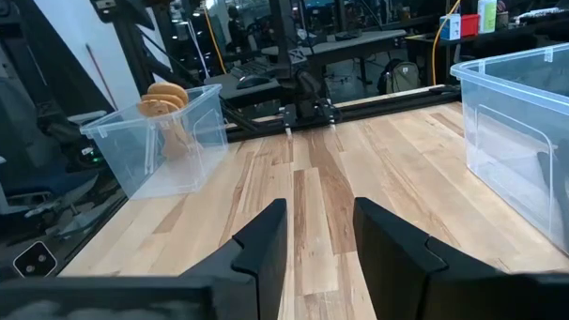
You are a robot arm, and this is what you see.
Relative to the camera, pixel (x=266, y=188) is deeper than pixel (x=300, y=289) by 211 mm.
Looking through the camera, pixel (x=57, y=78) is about 2620 mm away.
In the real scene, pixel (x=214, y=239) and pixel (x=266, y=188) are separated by 136 mm, point to point.
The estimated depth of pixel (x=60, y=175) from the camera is 1850 mm.
